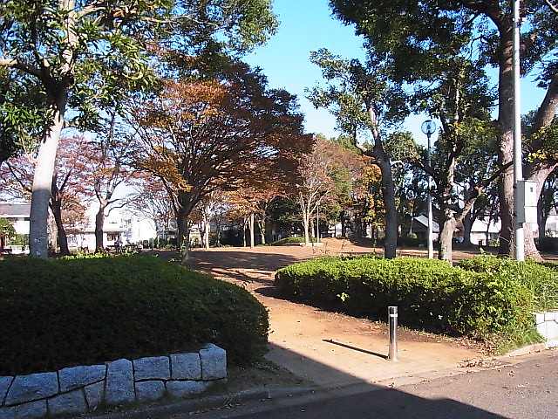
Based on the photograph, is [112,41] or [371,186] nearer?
[112,41]

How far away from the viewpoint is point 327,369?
637 cm

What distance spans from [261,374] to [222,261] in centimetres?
1998

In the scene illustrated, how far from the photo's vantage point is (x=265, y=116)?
683 inches

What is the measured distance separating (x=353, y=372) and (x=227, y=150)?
43.4 ft

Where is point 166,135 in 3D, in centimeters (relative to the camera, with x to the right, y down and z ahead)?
(-441, -290, 1881)

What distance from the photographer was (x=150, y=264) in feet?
21.3

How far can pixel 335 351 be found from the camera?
24.0 feet

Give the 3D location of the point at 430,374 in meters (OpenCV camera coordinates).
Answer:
(1.96, 2.14, 6.19)

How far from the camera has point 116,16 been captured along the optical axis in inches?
415

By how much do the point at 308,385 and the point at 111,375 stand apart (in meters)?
2.25

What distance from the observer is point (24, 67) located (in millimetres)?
9625

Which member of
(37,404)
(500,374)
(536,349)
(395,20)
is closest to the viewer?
(37,404)

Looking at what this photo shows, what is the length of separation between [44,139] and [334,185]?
104 ft

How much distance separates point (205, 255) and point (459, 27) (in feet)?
71.5

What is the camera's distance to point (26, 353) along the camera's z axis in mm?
4516

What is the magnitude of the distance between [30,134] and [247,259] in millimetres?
17406

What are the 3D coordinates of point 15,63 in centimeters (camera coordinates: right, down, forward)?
(-536, -297, 971)

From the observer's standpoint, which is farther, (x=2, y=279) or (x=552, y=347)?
(x=552, y=347)

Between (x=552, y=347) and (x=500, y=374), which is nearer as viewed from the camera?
(x=500, y=374)

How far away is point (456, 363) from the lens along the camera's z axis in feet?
22.0

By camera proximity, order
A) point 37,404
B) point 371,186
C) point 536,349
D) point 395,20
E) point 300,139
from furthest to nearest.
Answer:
1. point 371,186
2. point 300,139
3. point 395,20
4. point 536,349
5. point 37,404

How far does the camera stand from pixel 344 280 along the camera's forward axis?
33.6 feet
